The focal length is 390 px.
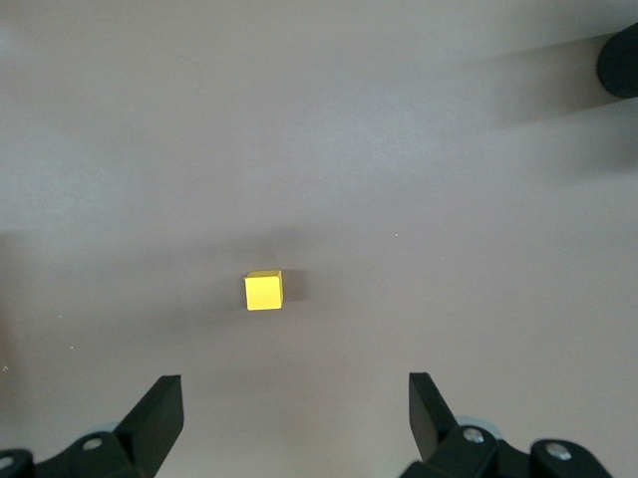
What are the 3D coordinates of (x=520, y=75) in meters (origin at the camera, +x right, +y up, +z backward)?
(0.287, 0.239, -0.551)

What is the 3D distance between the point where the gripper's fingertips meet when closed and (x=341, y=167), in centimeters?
44.9

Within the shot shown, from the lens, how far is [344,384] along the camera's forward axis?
24.89 inches

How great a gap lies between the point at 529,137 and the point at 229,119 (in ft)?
1.456

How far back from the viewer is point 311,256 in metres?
0.600

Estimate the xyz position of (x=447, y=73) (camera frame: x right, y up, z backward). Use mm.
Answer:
(181, 242, -553)

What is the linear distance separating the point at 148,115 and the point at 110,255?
0.743ft

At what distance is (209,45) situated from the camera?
55.3cm

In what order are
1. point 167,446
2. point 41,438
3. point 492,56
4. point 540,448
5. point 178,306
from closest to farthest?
1. point 540,448
2. point 167,446
3. point 492,56
4. point 178,306
5. point 41,438

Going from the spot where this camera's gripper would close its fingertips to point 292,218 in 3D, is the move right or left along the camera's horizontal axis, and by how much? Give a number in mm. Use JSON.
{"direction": "left", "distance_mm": 33}

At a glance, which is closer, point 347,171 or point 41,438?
point 347,171

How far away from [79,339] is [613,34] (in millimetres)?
933

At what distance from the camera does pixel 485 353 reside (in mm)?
619

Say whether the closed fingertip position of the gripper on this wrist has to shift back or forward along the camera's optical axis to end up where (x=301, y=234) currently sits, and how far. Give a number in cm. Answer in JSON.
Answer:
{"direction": "forward", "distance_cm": 43.1}

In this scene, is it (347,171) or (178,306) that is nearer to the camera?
(347,171)

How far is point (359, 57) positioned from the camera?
1.812ft

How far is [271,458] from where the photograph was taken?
655mm

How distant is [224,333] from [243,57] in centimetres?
42.3

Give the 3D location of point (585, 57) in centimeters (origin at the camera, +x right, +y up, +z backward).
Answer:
(37.7, 26.2, -54.6)

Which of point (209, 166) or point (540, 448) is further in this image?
point (209, 166)

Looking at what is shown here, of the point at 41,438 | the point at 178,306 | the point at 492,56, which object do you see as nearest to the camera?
the point at 492,56

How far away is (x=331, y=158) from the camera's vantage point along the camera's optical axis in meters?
0.576

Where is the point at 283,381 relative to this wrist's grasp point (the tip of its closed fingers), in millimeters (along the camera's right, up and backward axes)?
(-52, -173, -470)

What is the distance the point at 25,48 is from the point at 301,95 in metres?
0.408

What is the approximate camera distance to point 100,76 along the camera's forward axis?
22.14 inches

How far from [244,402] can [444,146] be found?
1.700ft

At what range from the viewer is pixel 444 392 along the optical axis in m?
0.631
